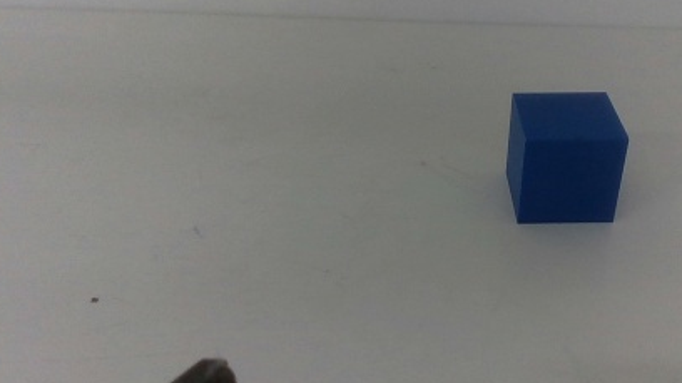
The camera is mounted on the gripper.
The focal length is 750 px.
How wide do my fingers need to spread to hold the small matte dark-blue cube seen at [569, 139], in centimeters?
I'd put it at 5.9 centimeters.
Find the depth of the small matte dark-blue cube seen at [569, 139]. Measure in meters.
Close to 0.370 meters.
